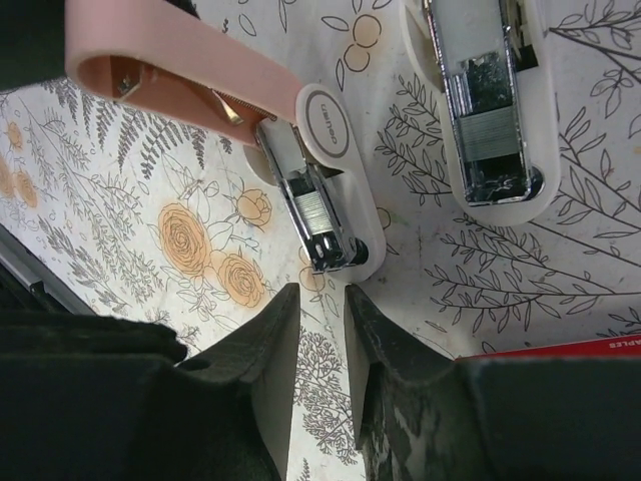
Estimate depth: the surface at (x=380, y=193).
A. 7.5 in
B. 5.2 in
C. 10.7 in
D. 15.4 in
B
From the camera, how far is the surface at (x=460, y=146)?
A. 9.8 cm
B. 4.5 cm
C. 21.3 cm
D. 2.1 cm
A
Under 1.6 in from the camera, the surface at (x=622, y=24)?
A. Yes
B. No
B
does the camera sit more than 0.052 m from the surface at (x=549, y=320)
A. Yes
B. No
A
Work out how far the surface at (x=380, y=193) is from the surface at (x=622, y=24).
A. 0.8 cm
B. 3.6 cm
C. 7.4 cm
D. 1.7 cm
C
